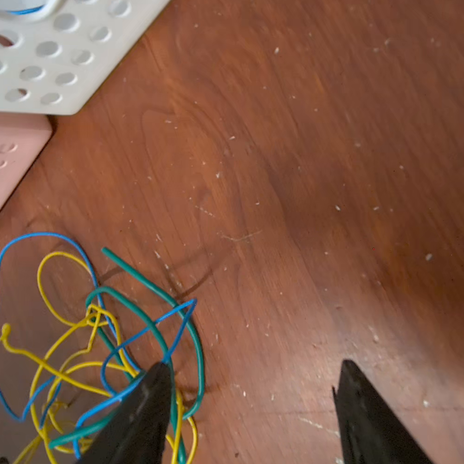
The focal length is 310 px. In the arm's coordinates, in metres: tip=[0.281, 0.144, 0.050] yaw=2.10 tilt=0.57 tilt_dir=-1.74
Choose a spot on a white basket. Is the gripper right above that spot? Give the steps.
White basket: pixel (34, 62)
Going straight down, the gripper lands at: (300, 322)
Error right in the image: about -0.099 m
Error up in the image: about 0.098 m
Image right, in the arm's axes = (cos(yaw), sin(yaw)) = (cos(2.10), sin(2.10)) = (-0.505, 0.863)
Image up, in the arm's axes = (-sin(yaw), cos(yaw)) = (-0.863, -0.505)
Move = error right * image right + error up * image up = -0.099 * (-0.505, 0.863) + 0.098 * (-0.863, -0.505) = (-0.035, -0.135) m
New position = tip + move = (0.281, 0.144) + (-0.035, -0.135) = (0.246, 0.009) m
Distance to move = sqrt((-0.035)^2 + (-0.135)^2) = 0.139 m
Lined up (within 0.02 m)? 0.139 >= 0.02, so no
